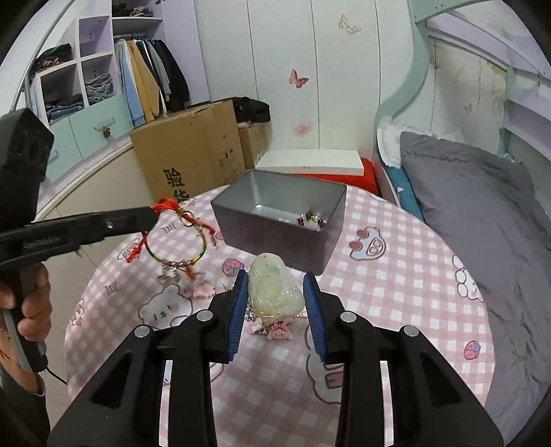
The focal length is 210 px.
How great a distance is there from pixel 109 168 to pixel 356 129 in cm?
141.4

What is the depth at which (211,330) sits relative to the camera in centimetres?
7.1

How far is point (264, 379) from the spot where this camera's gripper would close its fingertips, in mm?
98

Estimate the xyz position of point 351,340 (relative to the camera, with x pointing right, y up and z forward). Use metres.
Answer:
(0.027, -0.042, 0.064)

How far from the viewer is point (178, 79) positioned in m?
1.02

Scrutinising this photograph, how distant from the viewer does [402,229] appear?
26.6cm

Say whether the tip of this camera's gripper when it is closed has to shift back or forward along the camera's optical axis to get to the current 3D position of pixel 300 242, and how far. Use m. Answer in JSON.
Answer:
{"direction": "forward", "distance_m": 0.078}

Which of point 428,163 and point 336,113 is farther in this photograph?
point 336,113

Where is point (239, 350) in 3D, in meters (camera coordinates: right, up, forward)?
(-0.032, -0.116, 0.170)

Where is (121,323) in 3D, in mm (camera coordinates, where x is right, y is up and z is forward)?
(-188, -122, 190)

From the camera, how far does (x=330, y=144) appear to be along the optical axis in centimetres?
132.7

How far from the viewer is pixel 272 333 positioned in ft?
0.59

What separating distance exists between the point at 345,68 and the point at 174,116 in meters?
1.00

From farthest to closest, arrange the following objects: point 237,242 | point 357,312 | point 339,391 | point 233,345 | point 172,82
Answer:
point 172,82 → point 237,242 → point 357,312 → point 339,391 → point 233,345

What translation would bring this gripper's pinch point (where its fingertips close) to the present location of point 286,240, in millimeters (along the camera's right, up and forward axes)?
(10, 19, 87)

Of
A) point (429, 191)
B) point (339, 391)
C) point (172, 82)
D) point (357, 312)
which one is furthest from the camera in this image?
point (172, 82)

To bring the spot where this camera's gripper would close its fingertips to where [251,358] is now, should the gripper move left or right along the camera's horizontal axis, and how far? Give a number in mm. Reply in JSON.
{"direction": "left", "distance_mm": 22}

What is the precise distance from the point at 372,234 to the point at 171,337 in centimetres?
26.4

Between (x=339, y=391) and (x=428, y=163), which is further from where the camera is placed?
(x=428, y=163)

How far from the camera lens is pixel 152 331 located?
0.06 metres

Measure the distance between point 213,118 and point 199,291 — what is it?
776mm

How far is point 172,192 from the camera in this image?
0.95m

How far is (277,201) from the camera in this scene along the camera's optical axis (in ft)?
1.04

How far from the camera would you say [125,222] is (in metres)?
0.12

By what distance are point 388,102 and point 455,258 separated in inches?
48.13

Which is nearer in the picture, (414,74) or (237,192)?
(237,192)

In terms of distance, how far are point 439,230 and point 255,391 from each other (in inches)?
27.25
